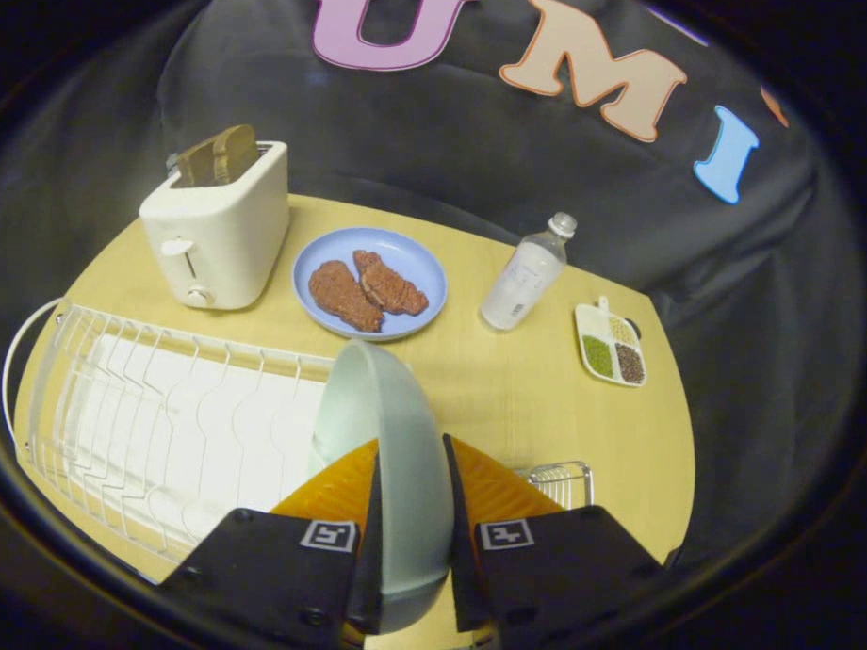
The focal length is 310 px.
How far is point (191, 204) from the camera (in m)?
0.225
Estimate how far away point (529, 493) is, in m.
0.085
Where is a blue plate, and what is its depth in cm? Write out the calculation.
Location: (407, 257)
Edges: (292, 271), (446, 296)
Size in pixels = √((446 − 292)² + (296 − 271)²) = 156 px
Actual size ≈ 21.2 cm
Distance from the camera = focal length × actual size ÷ size in pixels = 310 × 21.2 ÷ 156 = 42.1 cm
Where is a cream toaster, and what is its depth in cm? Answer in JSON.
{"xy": [214, 224], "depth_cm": 23.6}
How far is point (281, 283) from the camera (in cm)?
38.6
